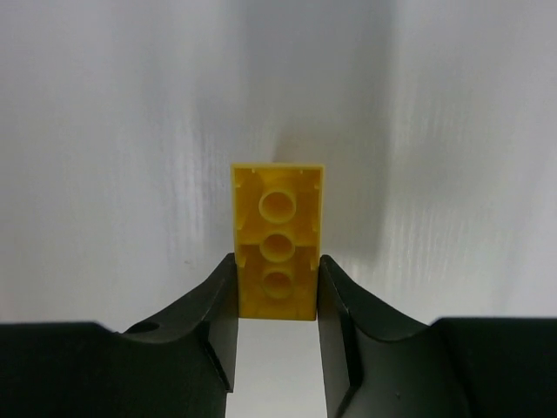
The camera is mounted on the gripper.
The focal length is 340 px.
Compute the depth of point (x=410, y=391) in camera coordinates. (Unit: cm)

The distance between the lens and point (x=410, y=391) is 4.9 cm.

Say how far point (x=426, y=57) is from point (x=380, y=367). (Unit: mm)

The vector from point (x=426, y=57) to point (x=380, y=367) has a length of 121 mm.

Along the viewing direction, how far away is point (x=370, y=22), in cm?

Relative to the camera, point (x=370, y=22) sits at a depth of 13.0 cm.

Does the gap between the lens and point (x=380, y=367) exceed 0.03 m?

Yes.

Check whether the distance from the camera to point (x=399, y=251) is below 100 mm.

No.

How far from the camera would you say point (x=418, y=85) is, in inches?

Seen from the camera, point (x=418, y=85) lies at a depth of 5.3 in.

